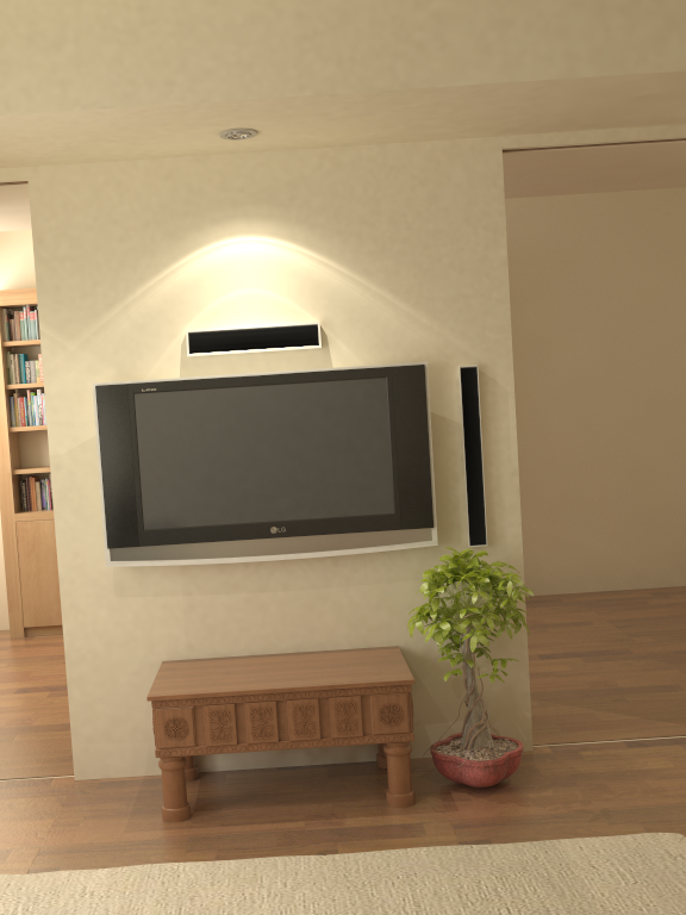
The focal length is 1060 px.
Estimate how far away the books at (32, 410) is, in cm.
757.2
